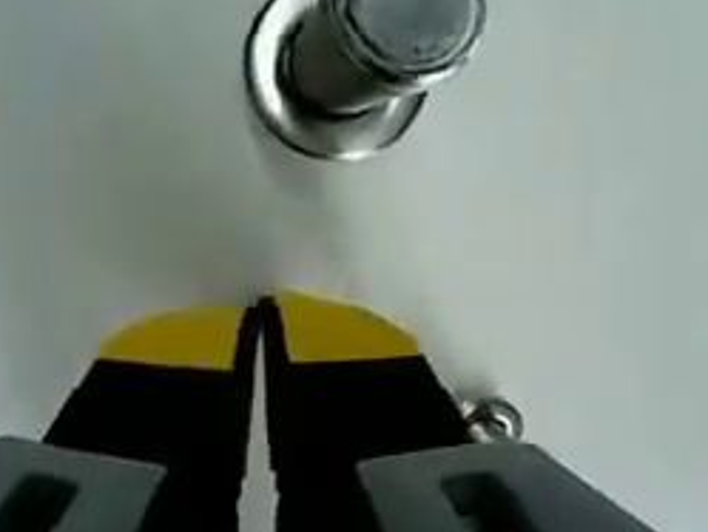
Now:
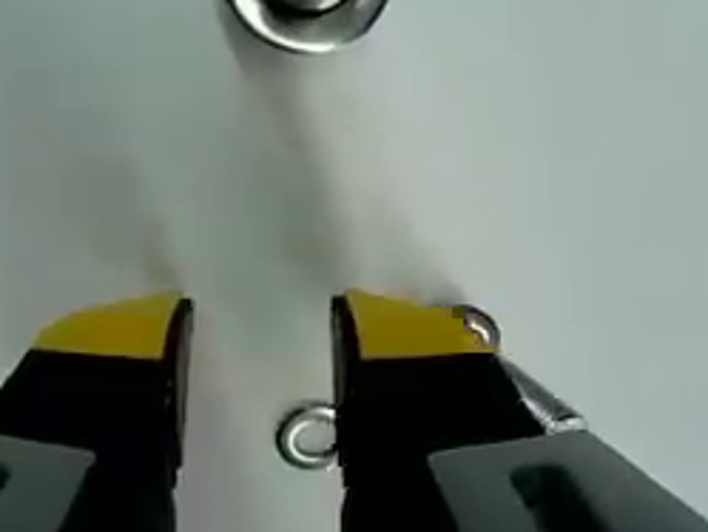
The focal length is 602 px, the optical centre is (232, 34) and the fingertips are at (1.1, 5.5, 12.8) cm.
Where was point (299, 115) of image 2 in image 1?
[324, 215]
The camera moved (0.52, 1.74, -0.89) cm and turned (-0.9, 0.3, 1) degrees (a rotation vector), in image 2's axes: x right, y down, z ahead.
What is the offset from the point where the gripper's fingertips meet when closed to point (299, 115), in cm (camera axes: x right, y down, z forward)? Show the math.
Same point in image 1: (324, 215)
Lens distortion: small
Corrected for the turn = (324, 215) rotated by (0.9, -0.3, -1) degrees = (323, 203)
Disparity in y = 203 - 115 = 88 px
Pixels from centre = 203 - 34 = 169 px
Depth = (focal length × move down - pixels from centre × move ahead) / disparity = (602 × 1.74 - 169 × (-0.89)) / 88 = (1047.48 - (-150.41)) / 88 = 1197.89 / 88 = 13.6 cm
Right of the camera = (x - centre x) × depth / focal length = (299 - 232) × 13.6 / 602 = 1.5 cm
Down from the camera = (y - centre y) × depth / focal length = (115 - 34) × 13.6 / 602 = 1.8 cm
Offset = (right, down, depth) - fingertips = (1.5, 1.8, 13.6) - (1.1, 5.5, 12.8) = (0.4, -3.7, 0.8) cm
Would closing now pinch that exact spot? no
